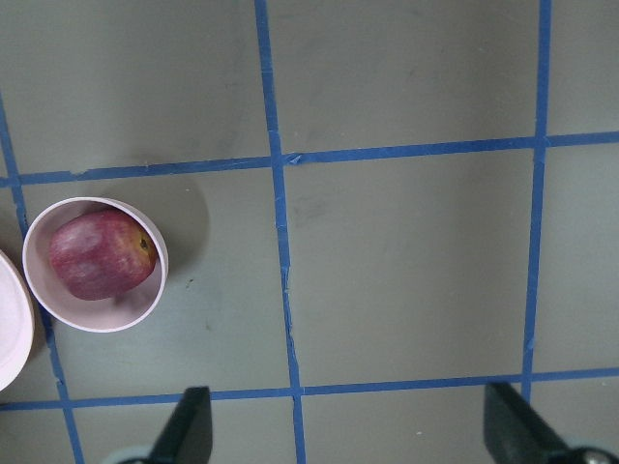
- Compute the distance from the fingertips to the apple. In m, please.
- 0.270 metres
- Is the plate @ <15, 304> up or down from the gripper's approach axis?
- down
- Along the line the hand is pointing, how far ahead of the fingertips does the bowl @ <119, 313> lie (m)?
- 0.239 metres
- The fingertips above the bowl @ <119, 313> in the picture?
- no
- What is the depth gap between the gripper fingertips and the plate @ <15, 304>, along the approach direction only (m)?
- 0.274 metres
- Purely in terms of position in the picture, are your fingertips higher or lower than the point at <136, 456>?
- higher
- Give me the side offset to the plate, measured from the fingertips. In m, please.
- left 0.305 metres
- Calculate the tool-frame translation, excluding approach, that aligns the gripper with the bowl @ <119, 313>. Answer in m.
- left 0.187 metres, then down 0.040 metres
